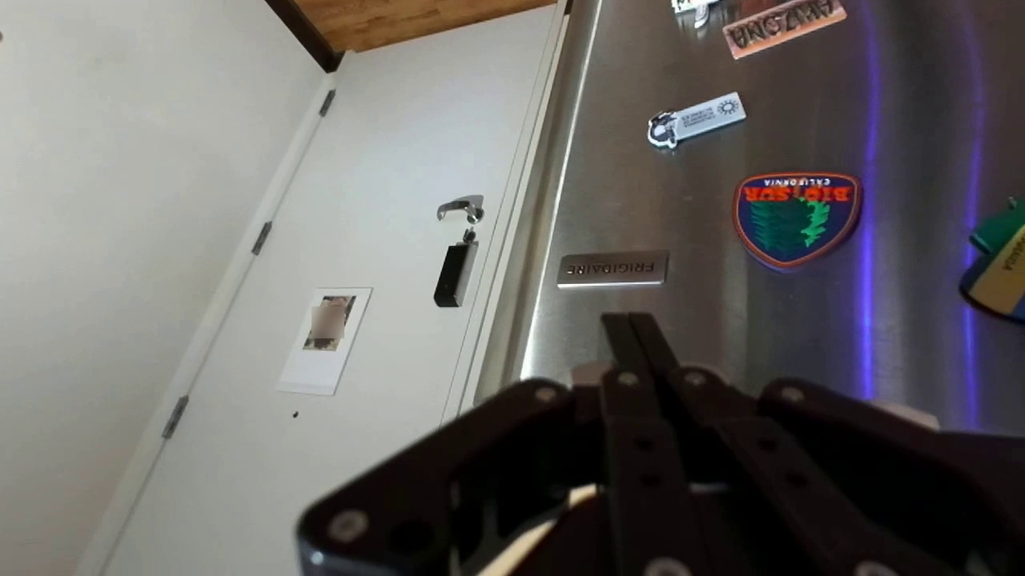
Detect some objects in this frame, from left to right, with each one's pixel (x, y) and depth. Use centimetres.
1. white paper with photo: [315, 366]; 167.7 cm
2. white door: [412, 128]; 210.9 cm
3. stainless steel refrigerator: [653, 126]; 47.9 cm

